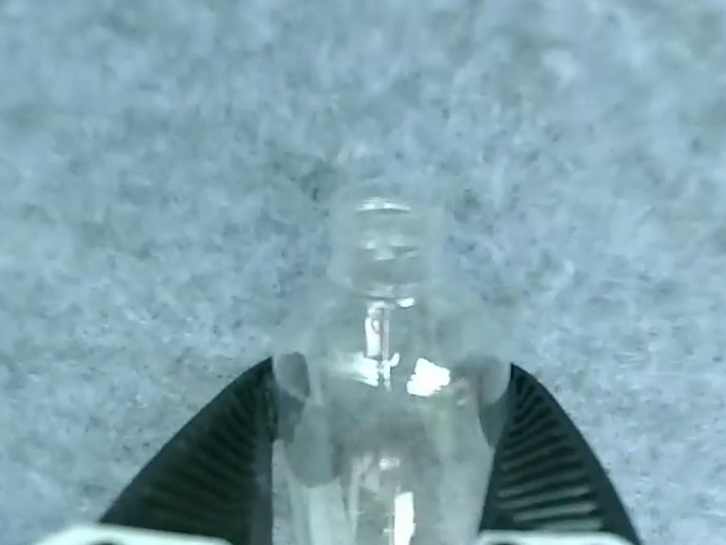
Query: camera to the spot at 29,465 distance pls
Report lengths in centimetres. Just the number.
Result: 15.0
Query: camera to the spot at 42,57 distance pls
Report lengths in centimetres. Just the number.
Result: 10.0
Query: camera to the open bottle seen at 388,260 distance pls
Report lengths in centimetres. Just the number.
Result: 10.6
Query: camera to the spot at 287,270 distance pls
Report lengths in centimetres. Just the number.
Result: 11.6
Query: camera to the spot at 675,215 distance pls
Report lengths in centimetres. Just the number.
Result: 10.3
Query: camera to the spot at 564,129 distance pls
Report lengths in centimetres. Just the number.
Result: 9.7
